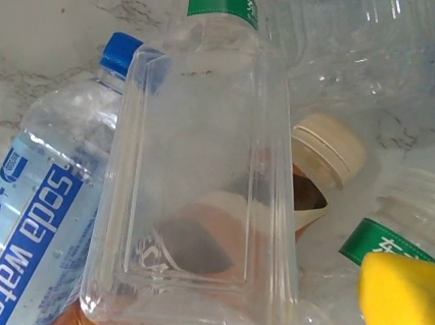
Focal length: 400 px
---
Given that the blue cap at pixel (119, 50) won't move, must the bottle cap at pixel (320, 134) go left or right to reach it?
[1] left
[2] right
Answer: [1] left
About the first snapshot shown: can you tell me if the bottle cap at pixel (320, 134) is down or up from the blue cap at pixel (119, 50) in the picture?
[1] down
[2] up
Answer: [1] down
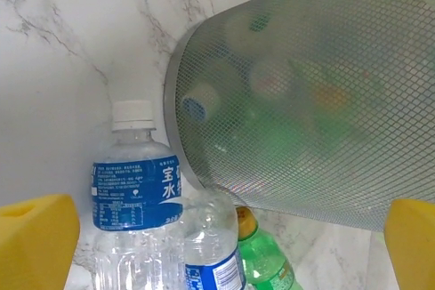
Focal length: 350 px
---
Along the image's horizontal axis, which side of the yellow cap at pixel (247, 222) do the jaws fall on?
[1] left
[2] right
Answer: [1] left
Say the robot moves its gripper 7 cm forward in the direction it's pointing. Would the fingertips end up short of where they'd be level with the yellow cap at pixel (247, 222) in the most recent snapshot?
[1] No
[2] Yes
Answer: [2] Yes
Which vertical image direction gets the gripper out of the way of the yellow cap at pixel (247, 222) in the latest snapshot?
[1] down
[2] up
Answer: [2] up
